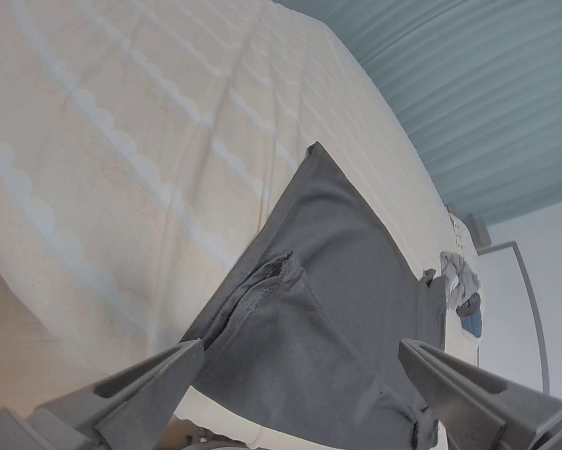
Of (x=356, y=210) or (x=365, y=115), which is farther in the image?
(x=365, y=115)

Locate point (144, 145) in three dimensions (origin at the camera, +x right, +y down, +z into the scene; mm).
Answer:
(-107, -63, 148)

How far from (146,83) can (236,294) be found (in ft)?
0.68

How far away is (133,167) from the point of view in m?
0.14

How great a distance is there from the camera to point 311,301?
0.19 metres

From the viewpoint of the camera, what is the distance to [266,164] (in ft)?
0.75

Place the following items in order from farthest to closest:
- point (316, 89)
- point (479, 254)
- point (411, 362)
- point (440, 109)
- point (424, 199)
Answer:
point (479, 254) → point (440, 109) → point (424, 199) → point (316, 89) → point (411, 362)

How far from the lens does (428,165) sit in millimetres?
1450

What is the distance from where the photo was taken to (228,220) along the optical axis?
17.9cm

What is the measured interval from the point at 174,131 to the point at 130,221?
3.45 inches

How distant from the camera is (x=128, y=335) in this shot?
0.11 meters

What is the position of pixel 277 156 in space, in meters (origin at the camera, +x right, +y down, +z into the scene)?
(-0.004, -0.079, 0.245)

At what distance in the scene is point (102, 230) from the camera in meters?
0.12

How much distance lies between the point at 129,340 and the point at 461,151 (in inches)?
77.35

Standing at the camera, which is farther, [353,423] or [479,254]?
[479,254]

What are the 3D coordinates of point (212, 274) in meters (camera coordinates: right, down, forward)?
(-0.052, 0.037, 0.156)

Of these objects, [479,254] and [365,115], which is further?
[479,254]

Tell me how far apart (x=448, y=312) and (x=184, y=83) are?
2.966ft

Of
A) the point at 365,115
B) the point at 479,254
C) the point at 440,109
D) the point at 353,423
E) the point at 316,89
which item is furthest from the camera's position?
the point at 479,254

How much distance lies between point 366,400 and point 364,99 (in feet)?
2.66

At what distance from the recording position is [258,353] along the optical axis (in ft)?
0.47

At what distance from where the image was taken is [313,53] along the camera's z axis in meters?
0.50

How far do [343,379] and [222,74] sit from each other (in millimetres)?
374
